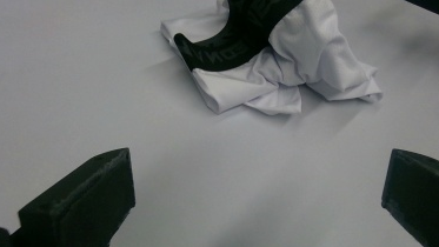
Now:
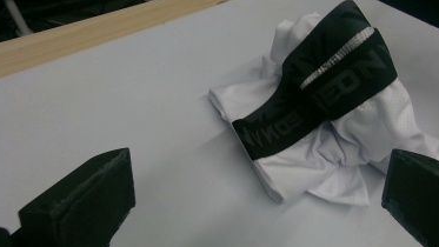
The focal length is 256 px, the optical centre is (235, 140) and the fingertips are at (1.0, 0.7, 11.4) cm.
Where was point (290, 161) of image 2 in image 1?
[230, 77]
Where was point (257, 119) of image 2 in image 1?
[203, 45]
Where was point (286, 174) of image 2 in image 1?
[223, 83]
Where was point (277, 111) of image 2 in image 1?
[224, 41]
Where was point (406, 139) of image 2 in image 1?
[329, 42]
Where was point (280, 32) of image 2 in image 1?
out of view
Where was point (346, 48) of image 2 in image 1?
out of view
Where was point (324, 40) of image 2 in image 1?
out of view
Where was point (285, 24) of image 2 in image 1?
out of view
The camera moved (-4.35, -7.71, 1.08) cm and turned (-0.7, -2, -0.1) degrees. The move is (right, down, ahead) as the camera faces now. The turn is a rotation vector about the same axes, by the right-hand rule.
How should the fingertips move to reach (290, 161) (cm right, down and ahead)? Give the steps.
Same point in image 1: (230, 77)
Lens distortion: small
Corrected for the turn = (230, 77) rotated by (0.7, 2, 0.1) degrees = (239, 74)
Parallax in y = 74 − 161 = -87 px
Pixels from centre = 74 − 140 = -66 px
Depth = (focal length × move down − pixels from centre × move ahead) ÷ parallax = (256 × (-7.71) − (-66) × 1.08) ÷ (-87) = (-1973.76 − (-71.28)) ÷ (-87) = -1902.48 ÷ (-87) = 21.9 cm
Right of the camera = (x − centre x) × depth ÷ focal length = (290 − 235) × 21.9 ÷ 256 = 4.7 cm
Down from the camera = (y − centre y) × depth ÷ focal length = (161 − 140) × 21.9 ÷ 256 = 1.8 cm
From the fingertips = (right, down, depth) − fingertips = (4.7, 1.8, 21.9) − (1.0, 0.7, 11.4) = (3.7, 1.1, 10.5) cm
Between the fingers? no
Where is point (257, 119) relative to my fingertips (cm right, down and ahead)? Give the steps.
Same point in image 1: (203, 45)
Lens distortion: small
Corrected for the turn = (203, 45) rotated by (0.7, 2, 0.1) degrees = (212, 42)
Parallax in y = 42 − 119 = -77 px
Pixels from centre = 42 − 140 = -98 px
Depth = (focal length × move down − pixels from centre × move ahead) ÷ parallax = (256 × (-7.71) − (-98) × 1.08) ÷ (-77) = (-1973.76 − (-105.84)) ÷ (-77) = -1867.92 ÷ (-77) = 24.3 cm
Right of the camera = (x − centre x) × depth ÷ focal length = (257 − 235) × 24.3 ÷ 256 = 2.1 cm
Down from the camera = (y − centre y) × depth ÷ focal length = (119 − 140) × 24.3 ÷ 256 = -2.0 cm
From the fingertips = (right, down, depth) − fingertips = (2.1, -2.0, 24.3) − (1.0, 0.7, 11.4) = (1.1, -2.7, 12.9) cm
Between the fingers? no
